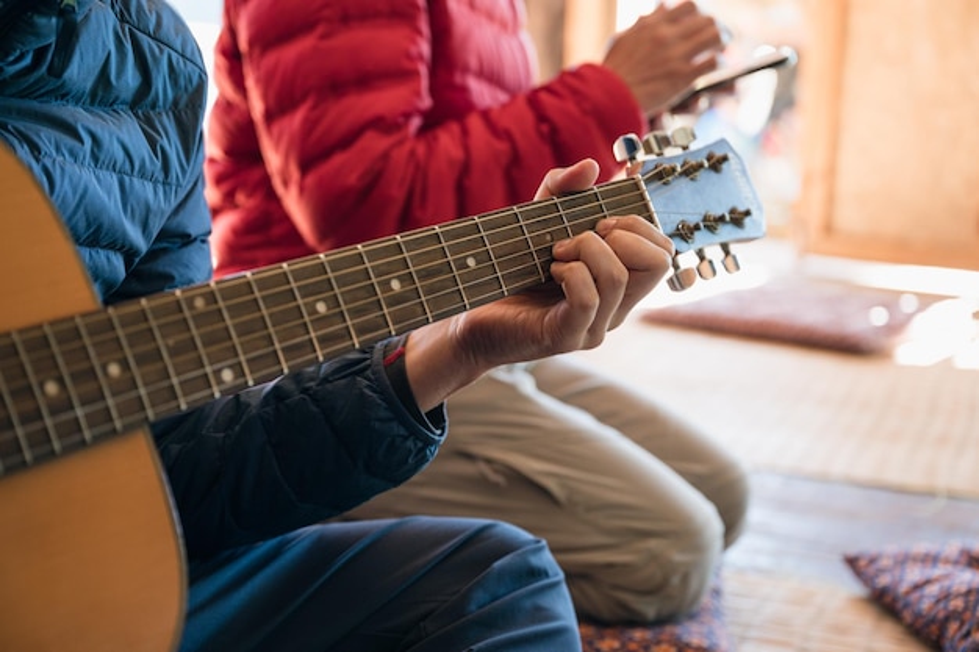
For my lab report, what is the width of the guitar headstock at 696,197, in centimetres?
7.0 cm
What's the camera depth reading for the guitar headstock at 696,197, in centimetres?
111.3 cm
